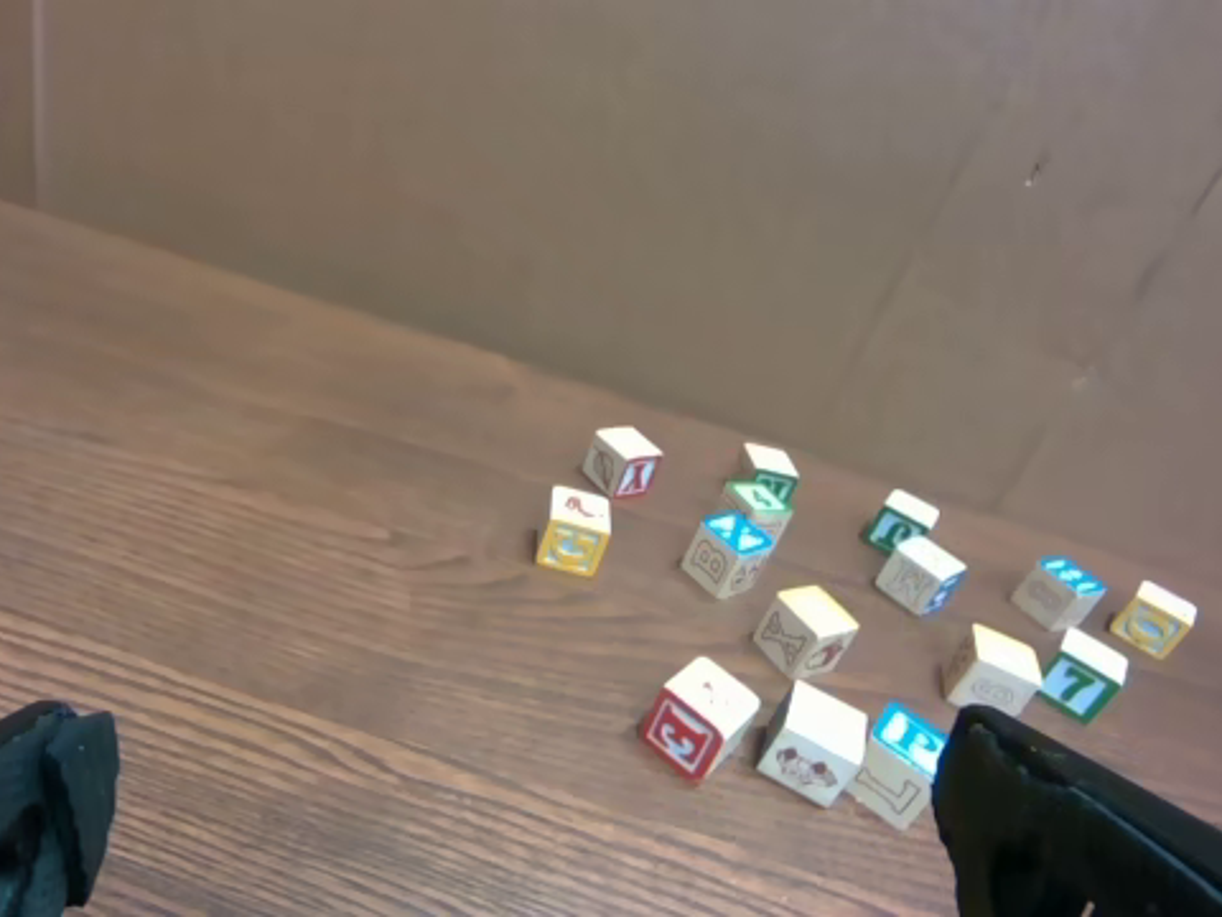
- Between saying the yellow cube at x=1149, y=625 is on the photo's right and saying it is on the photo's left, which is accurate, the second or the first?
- The first.
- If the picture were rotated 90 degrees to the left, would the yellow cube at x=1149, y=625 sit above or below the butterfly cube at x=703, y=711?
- Above.
